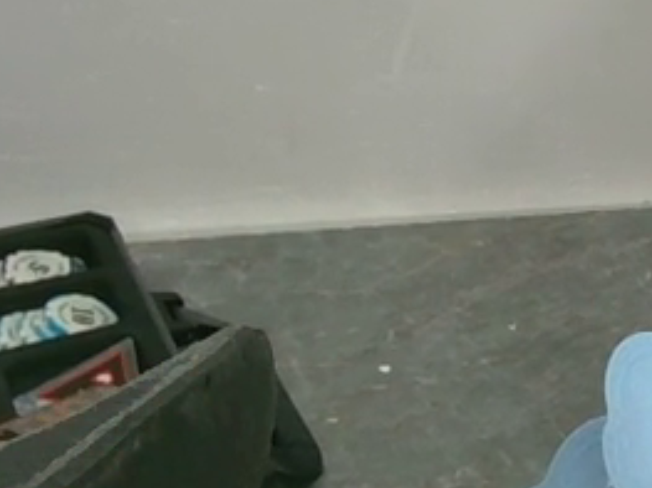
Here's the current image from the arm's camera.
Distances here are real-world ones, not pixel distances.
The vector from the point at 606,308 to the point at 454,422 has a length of 16.3 cm.
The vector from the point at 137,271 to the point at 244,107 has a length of 14.9 cm.
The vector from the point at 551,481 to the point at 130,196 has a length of 43.3 cm.
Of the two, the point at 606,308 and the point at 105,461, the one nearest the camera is the point at 105,461.
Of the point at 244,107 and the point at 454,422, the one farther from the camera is the point at 244,107.
